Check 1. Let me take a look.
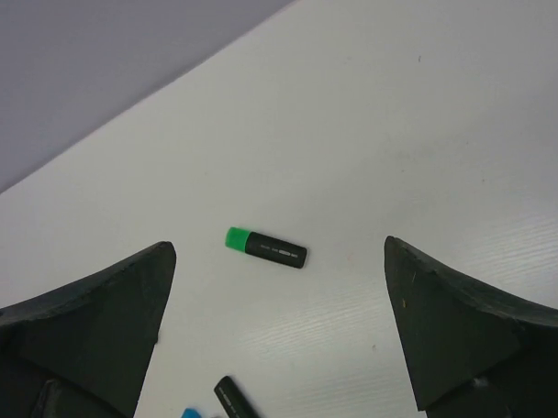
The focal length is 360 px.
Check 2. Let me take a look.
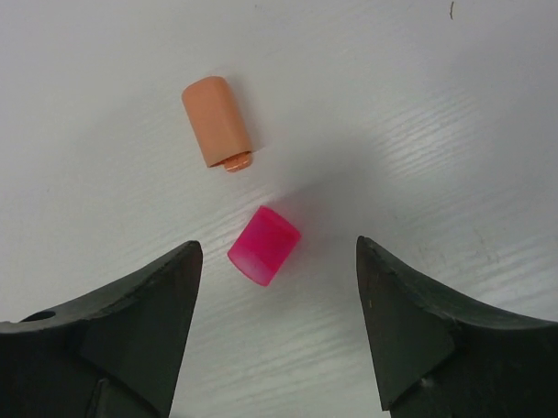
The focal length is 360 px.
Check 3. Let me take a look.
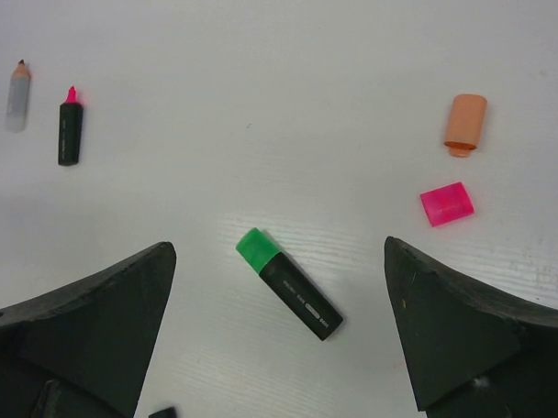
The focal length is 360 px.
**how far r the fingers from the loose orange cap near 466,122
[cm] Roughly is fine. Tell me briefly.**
I estimate 19 cm.

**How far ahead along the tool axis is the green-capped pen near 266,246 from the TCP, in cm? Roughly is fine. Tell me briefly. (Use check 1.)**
14 cm.

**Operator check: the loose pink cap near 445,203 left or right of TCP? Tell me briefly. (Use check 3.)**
Easy: right.

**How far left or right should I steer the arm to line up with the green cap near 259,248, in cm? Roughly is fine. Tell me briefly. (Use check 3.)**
About 2 cm left, I think.

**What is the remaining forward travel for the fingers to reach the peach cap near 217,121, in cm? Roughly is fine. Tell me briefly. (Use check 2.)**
Estimated 6 cm.

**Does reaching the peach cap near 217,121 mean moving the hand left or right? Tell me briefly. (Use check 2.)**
Going by the photo, left.

